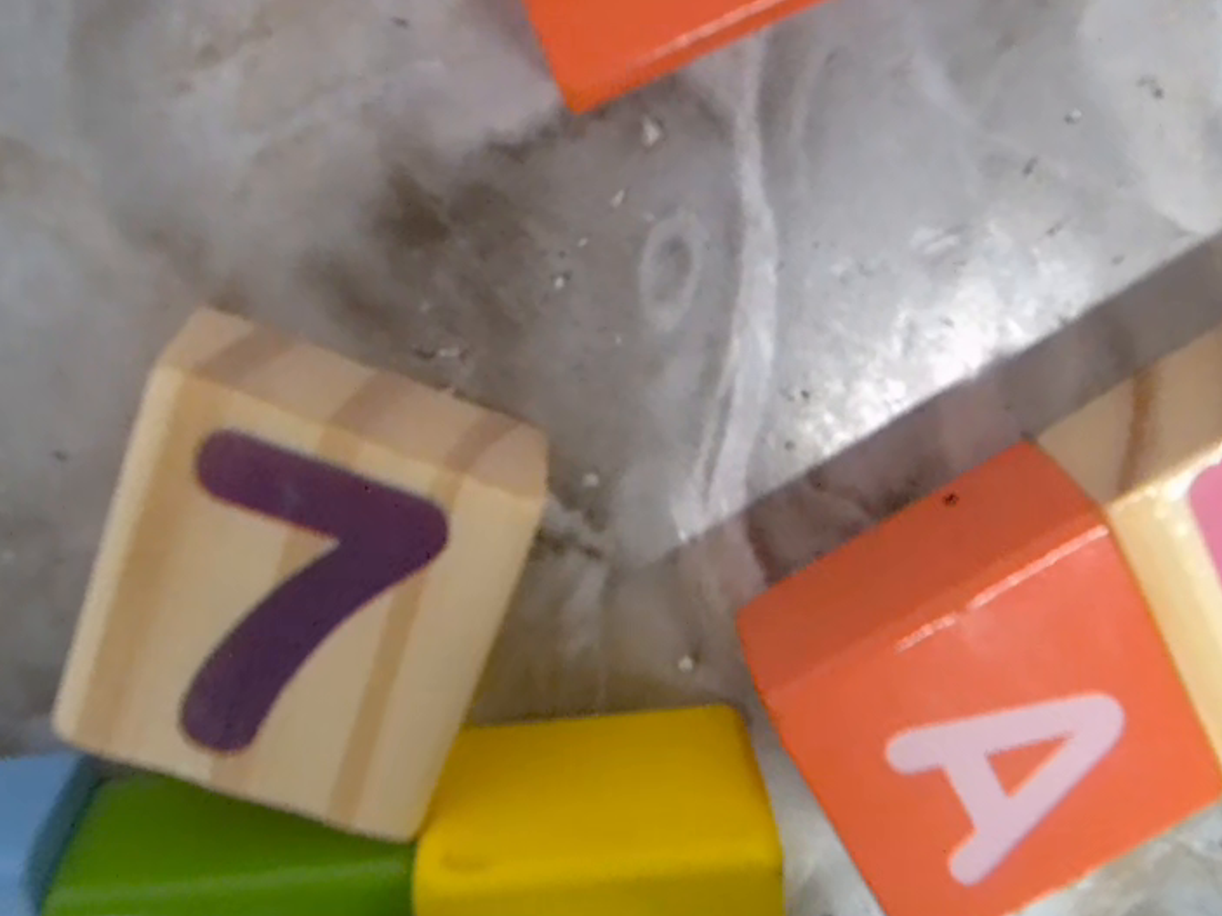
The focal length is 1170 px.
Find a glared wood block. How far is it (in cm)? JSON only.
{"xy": [320, 517], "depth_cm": 8.5}
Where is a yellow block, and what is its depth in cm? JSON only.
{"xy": [598, 842], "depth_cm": 9.1}
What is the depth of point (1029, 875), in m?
0.099
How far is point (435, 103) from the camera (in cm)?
9.1
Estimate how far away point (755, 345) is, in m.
0.099
